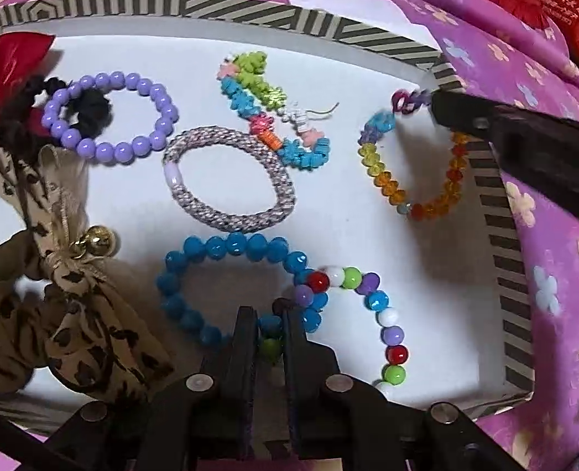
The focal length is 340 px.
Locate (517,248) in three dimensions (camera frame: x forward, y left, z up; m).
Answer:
(0.147, -0.118, -0.007)

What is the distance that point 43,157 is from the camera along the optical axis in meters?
0.114

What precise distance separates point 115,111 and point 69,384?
14.3cm

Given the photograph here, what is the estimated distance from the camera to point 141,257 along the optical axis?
0.442 feet

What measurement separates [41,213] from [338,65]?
201 mm

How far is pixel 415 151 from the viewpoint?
0.656 ft

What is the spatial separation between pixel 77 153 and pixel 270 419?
0.474 ft

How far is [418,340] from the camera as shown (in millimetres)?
153

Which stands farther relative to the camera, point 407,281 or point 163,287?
point 407,281

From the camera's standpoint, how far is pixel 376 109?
0.671ft

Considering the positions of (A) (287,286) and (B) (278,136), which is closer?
(A) (287,286)

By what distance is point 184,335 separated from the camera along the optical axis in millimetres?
128

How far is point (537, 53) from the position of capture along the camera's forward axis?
1.204 feet

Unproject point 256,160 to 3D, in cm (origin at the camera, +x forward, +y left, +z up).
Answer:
(16.7, 1.6, 3.7)

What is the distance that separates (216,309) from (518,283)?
146 millimetres

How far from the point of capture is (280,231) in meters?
0.156

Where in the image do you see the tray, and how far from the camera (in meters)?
(217, 5), 0.172 meters

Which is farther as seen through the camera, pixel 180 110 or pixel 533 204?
pixel 533 204
